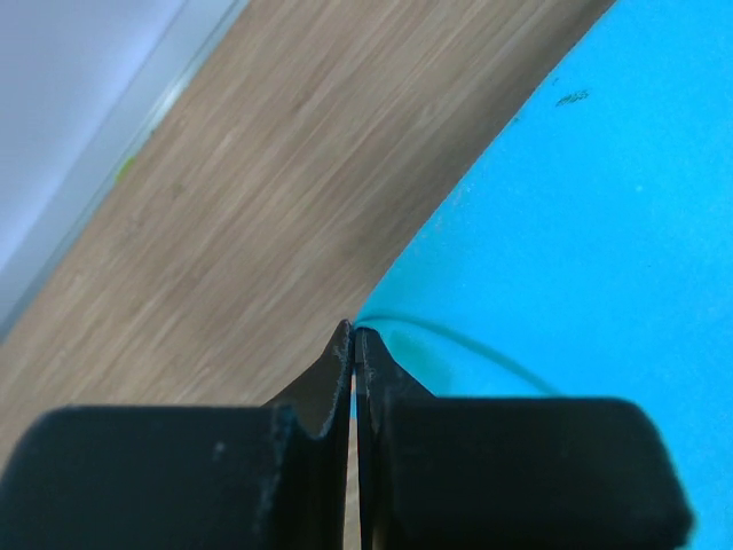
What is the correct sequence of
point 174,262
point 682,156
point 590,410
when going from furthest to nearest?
1. point 174,262
2. point 682,156
3. point 590,410

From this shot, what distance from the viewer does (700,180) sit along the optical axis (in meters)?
0.173

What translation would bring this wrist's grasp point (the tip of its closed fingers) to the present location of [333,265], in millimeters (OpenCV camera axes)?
(-14, -24, 78)

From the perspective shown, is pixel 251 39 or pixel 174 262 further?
pixel 174 262

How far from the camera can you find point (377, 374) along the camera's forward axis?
10.1cm

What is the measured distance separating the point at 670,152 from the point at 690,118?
0.014 m

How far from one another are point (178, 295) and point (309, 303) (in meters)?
0.079

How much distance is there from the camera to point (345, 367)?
0.106 meters

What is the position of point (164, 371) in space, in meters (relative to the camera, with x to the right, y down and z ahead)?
(-0.119, 0.055, 0.261)

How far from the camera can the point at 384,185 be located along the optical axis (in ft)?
0.707

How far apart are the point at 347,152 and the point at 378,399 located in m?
0.157

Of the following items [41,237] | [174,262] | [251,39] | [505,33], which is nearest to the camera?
[505,33]

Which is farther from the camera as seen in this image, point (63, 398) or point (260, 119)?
point (63, 398)

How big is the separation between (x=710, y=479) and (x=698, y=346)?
6.1 centimetres

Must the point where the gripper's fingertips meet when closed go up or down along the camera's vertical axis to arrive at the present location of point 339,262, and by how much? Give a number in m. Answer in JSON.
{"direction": "up", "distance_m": 0.026}

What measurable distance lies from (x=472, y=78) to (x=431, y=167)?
4.3cm

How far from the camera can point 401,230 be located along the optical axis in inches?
8.54

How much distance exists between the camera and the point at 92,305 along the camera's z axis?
267 millimetres

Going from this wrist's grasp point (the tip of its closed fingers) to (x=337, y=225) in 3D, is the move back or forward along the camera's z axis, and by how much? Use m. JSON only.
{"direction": "forward", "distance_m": 0.075}

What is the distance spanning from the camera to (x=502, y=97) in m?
0.198

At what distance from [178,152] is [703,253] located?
0.820 feet

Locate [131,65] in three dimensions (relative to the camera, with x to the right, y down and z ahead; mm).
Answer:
(-127, -114, 240)

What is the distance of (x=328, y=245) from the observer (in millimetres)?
227

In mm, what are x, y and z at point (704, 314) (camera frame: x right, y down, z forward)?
(138, 15, 181)

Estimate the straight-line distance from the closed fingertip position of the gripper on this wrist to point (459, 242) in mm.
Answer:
63

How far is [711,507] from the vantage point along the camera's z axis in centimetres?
19.5

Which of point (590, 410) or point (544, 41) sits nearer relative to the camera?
point (590, 410)
